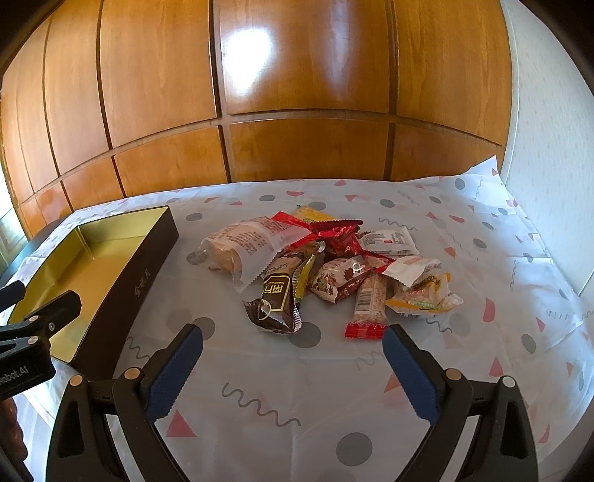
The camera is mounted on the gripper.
* **Distance (the surface at 201,435, the surface at 188,204):** 41.6 cm
* **Distance (the surface at 402,423, the surface at 386,93):** 55.3 cm
* **Distance (the surface at 281,74, the surface at 174,168):** 35.4 cm
* **camera depth of the surface at 402,423:** 12.5 cm
* **the surface at 386,93 compared to the surface at 174,168, nearer:** the surface at 386,93
* **the surface at 188,204 observed depth:** 42.7 cm
